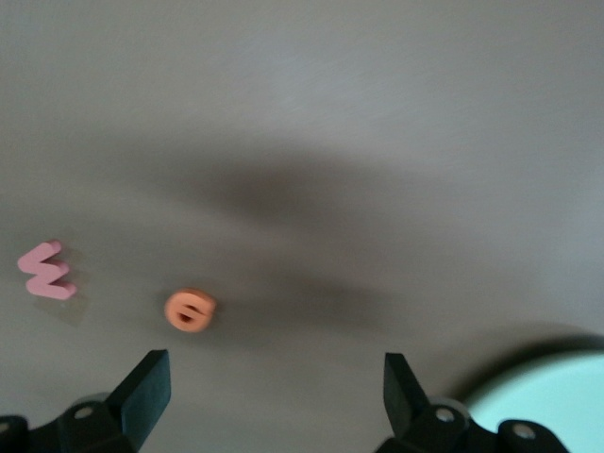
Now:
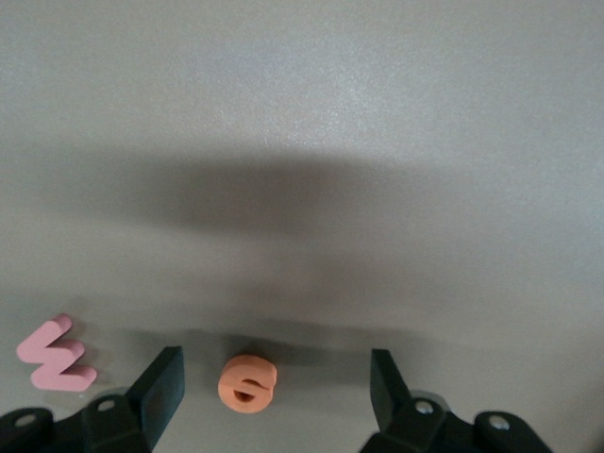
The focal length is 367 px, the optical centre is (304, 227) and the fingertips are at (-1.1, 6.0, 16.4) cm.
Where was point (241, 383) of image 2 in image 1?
[184, 308]
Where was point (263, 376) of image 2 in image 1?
[203, 305]
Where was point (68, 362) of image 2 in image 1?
[56, 276]
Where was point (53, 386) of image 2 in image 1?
[42, 293]
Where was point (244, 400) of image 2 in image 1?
[186, 321]
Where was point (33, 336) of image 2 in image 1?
[31, 252]
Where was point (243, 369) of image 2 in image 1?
[186, 296]
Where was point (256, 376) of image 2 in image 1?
[196, 304]
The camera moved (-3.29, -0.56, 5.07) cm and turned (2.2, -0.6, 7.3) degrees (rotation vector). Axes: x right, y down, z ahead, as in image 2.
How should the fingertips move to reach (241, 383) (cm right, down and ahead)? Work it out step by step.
In image 1: (184, 308)
Lens distortion: small
With the camera's turn undone = (184, 308) rotated by (-2.2, 0.6, -7.3) degrees = (199, 337)
Parallax in y = 337 - 383 = -46 px
Pixels from centre = 337 - 227 = 110 px
Depth = (focal length * move down - pixels from centre * move ahead) / parallax = (367 * (-0.56) - 110 * 5.07) / (-46) = (-205.52 - 557.7) / (-46) = -763.22 / (-46) = 16.6 cm
Right of the camera = (x - centre x) * depth / focal length = (241 - 304) * 16.6 / 367 = -2.8 cm
Down from the camera = (y - centre y) * depth / focal length = (383 - 227) * 16.6 / 367 = 7.1 cm
Offset = (right, down, depth) - fingertips = (-2.8, 7.1, 16.6) - (-1.1, 6.0, 16.4) = (-1.7, 1.1, 0.2) cm
Between the fingers? maybe
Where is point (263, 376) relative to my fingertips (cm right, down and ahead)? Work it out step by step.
In image 1: (203, 305)
Lens distortion: small
With the camera's turn undone = (203, 305) rotated by (-2.2, 0.6, -7.3) degrees = (218, 332)
Parallax in x = 218 - 263 = -45 px
Pixels from centre = 218 - 304 = -86 px
Depth = (focal length * move right - pixels from centre * move ahead) / parallax = (367 * (-3.29) - (-86) * 5.07) / (-45) = (-1207.43 - (-436.02)) / (-45) = -771.41 / (-45) = 17.1 cm
Right of the camera = (x - centre x) * depth / focal length = (263 - 304) * 17.1 / 367 = -1.9 cm
Down from the camera = (y - centre y) * depth / focal length = (376 - 227) * 17.1 / 367 = 6.9 cm
Offset = (right, down, depth) - fingertips = (-1.9, 6.9, 17.1) - (-1.1, 6.0, 16.4) = (-0.8, 0.9, 0.7) cm
Between the fingers? maybe
